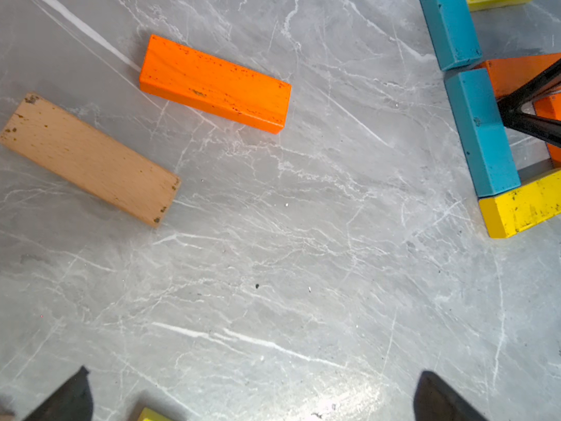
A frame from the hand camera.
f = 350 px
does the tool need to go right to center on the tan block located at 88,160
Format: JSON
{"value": false}

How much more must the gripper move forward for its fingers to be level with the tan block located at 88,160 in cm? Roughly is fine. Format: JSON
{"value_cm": 11}

